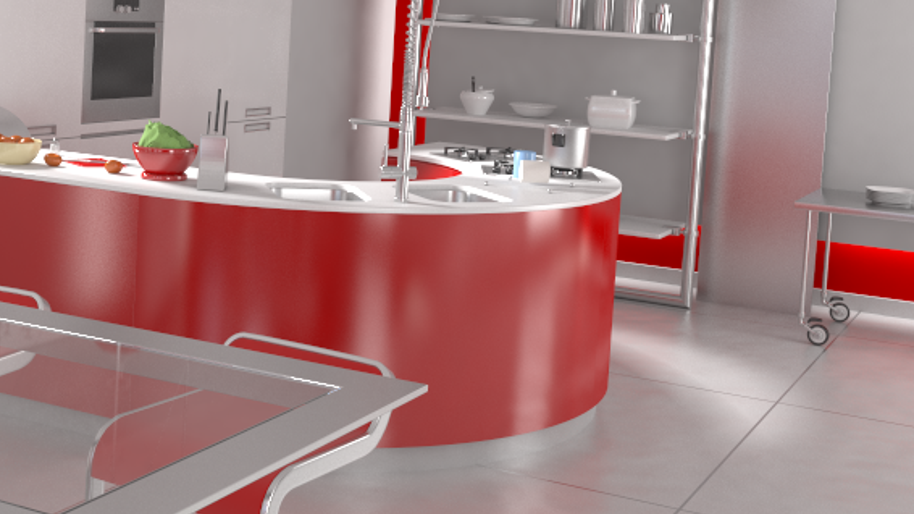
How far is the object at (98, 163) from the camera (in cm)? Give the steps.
Opposite edges: (62, 160), (125, 166)
Real span: about 23.2 cm
Span in pixels = sqrt((125 - 62)^2 + (166 - 160)^2) = 63 px
Focal length: about 1430 px
Depth = focal length * real span / span in pixels = 1430 * 23.2 / 63 = 526.6 cm
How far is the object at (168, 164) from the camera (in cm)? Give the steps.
Opposite edges: (131, 149), (198, 151)
Real span: about 23.0 cm
Span in pixels = sqrt((198 - 131)^2 + (151 - 149)^2) = 67 px
Depth = focal length * real span / span in pixels = 1430 * 23.0 / 67 = 490.9 cm
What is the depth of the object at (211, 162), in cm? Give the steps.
Opposite edges: (215, 134), (211, 191)
Real span: about 18.8 cm
Span in pixels = sqrt((215 - 211)^2 + (191 - 134)^2) = 57 px
Depth = focal length * real span / span in pixels = 1430 * 18.8 / 57 = 471.6 cm
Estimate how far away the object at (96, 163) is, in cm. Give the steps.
Opposite edges: (63, 160), (129, 165)
Real span: about 24.5 cm
Span in pixels = sqrt((129 - 63)^2 + (165 - 160)^2) = 66 px
Depth = focal length * real span / span in pixels = 1430 * 24.5 / 66 = 530.8 cm
